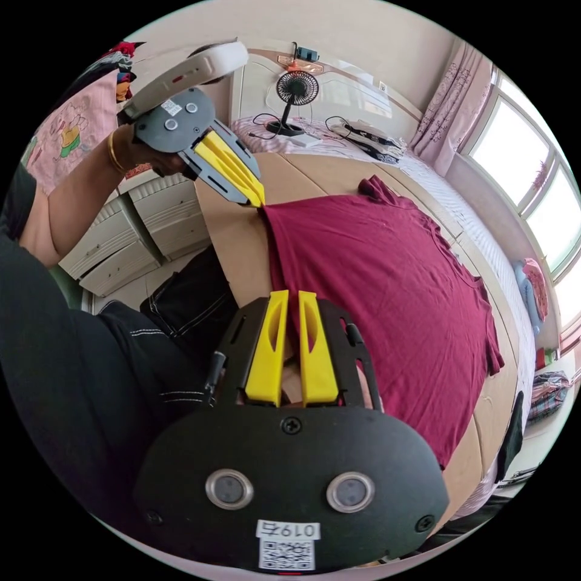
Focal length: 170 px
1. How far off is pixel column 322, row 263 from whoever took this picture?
Pixel column 322, row 263 sits about 244mm away.
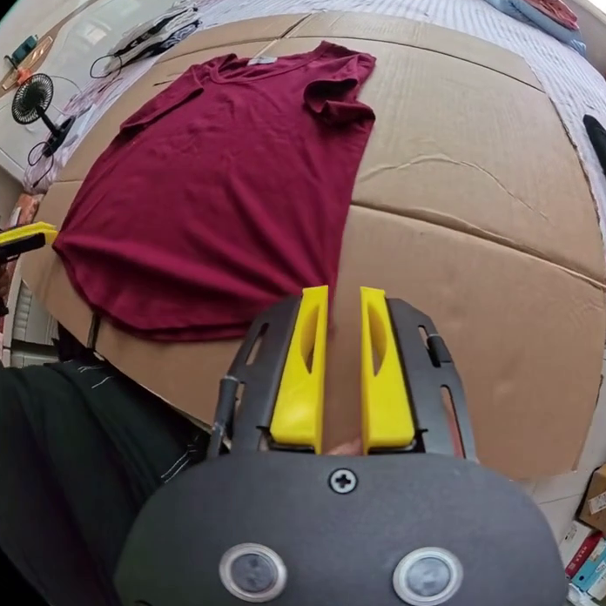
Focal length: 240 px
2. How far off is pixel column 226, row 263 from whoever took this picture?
Pixel column 226, row 263 sits about 258mm away.
